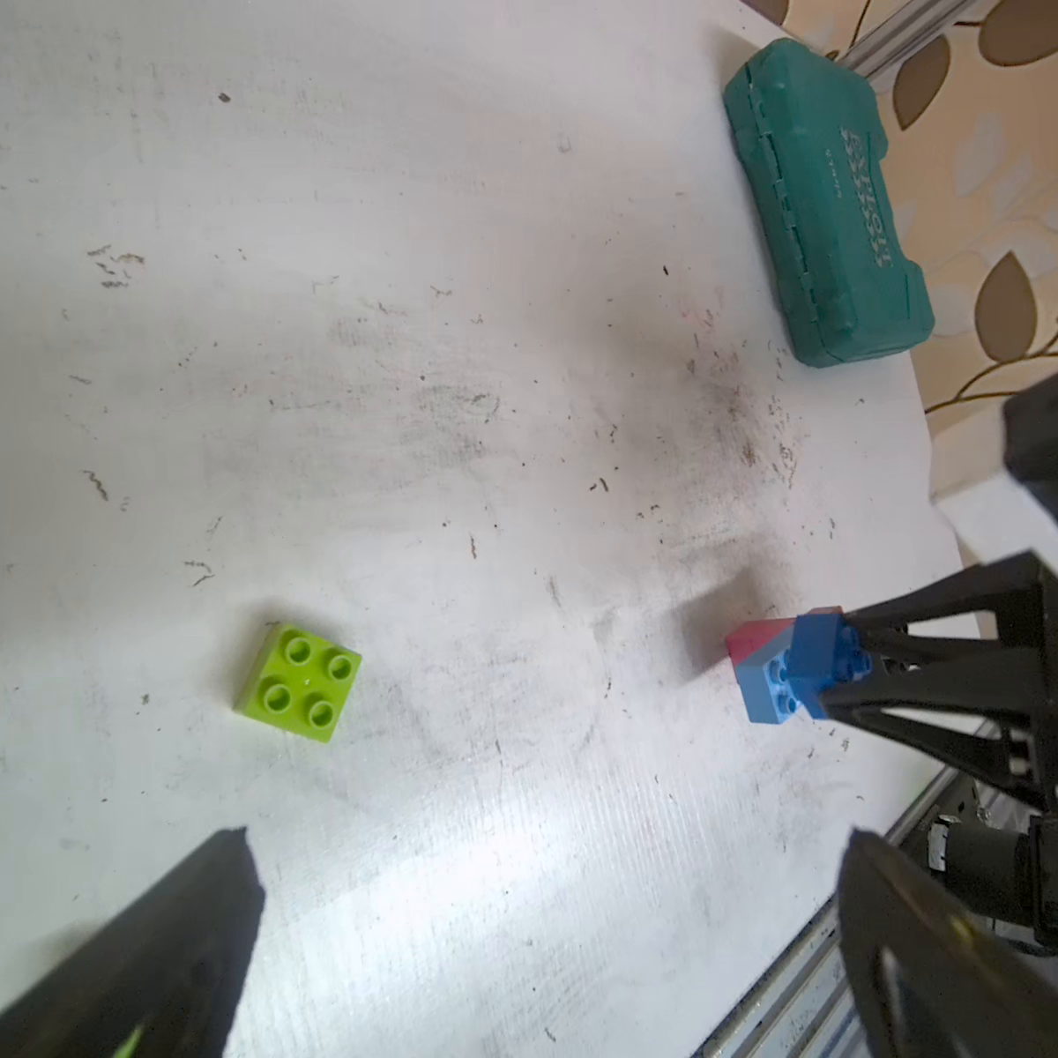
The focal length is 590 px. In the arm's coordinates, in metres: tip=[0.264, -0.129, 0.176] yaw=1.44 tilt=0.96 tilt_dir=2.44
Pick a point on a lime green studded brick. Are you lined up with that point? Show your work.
Lime green studded brick: pixel (294, 696)
Where the gripper would land if lowered straight down: (279, 783)
Offset right in the image ≈ -0.004 m
Offset up in the image ≈ 0.029 m
Image right, in the arm's axes = (cos(yaw), sin(yaw)) = (cos(1.44), sin(1.44)) = (0.130, 0.991)
Image up, in the arm's axes = (-sin(yaw), cos(yaw)) = (-0.991, 0.130)
Move = offset right × image right + offset up × image up = -0.004 × (0.130, 0.991) + 0.029 × (-0.991, 0.130) = (-0.029, 0.000) m
New position = tip + move = (0.264, -0.129) + (-0.029, 0.000) = (0.235, -0.129) m
Distance to move = √((-0.029)² + 0.000²) = 0.029 m
Lined up (within 0.02 m)? 0.029 ≥ 0.02, so no
